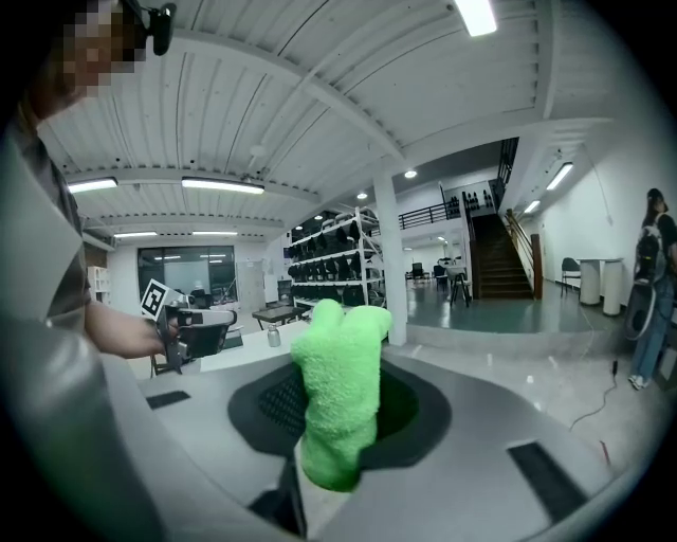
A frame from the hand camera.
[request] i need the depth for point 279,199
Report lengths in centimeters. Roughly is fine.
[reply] About 329 cm
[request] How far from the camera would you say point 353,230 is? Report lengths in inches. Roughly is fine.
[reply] About 81 in
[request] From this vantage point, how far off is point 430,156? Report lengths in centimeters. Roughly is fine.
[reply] About 174 cm
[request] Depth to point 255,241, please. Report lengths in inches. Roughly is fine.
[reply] About 228 in
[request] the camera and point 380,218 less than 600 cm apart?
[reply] Yep
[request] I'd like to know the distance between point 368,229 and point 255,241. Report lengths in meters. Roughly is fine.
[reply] About 5.10 m
